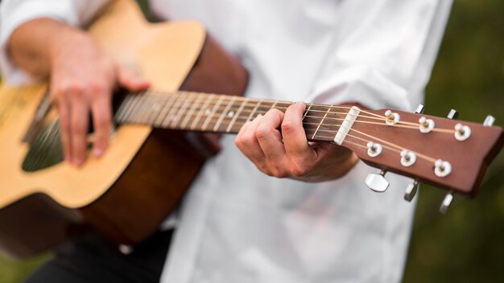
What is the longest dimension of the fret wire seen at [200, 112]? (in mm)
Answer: 52 millimetres.
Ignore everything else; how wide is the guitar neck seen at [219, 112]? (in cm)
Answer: 4.7 centimetres.
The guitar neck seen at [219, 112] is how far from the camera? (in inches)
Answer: 47.3 inches.
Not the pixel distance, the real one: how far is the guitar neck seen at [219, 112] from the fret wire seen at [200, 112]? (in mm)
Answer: 38 millimetres.
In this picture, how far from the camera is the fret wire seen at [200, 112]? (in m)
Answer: 1.231 metres.
